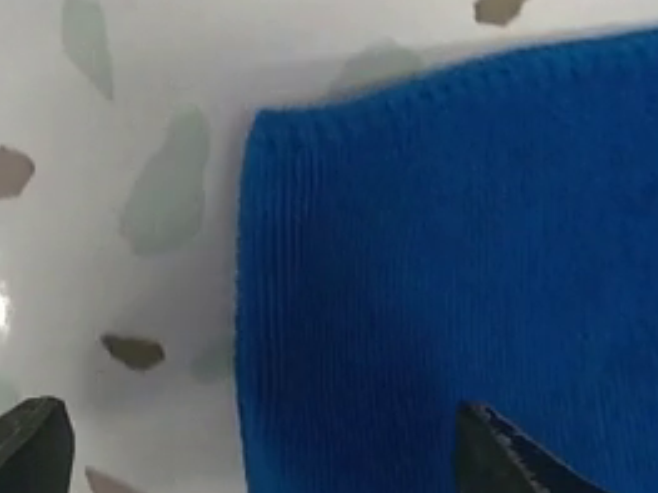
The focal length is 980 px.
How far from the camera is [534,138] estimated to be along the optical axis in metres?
0.151

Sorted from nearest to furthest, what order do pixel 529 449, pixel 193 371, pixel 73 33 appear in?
1. pixel 529 449
2. pixel 73 33
3. pixel 193 371

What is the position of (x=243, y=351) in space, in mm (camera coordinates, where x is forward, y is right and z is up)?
(158, -14, -17)

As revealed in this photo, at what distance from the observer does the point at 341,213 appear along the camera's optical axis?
151 millimetres

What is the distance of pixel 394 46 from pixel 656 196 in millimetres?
49

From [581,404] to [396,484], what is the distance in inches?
1.34

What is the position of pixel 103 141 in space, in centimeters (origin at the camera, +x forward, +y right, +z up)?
(14.7, -3.4, 1.6)

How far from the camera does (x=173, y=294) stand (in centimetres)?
15.7

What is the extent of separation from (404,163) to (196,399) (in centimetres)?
5.3

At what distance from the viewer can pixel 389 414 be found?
0.163 metres

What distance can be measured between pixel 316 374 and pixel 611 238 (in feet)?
0.172

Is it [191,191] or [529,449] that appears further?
[191,191]

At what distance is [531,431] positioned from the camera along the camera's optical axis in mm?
165

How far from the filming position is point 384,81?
5.83 inches

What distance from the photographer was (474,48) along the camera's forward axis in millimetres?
148

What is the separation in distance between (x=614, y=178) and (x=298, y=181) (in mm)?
50

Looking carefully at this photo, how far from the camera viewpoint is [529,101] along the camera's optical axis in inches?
5.87

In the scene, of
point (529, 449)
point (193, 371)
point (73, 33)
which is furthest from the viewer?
point (193, 371)

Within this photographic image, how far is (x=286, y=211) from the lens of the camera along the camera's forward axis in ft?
0.491

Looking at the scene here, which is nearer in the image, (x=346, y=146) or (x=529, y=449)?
(x=529, y=449)

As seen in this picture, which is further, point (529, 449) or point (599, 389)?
point (599, 389)

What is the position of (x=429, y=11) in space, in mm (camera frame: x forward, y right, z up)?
(145, 15, 35)
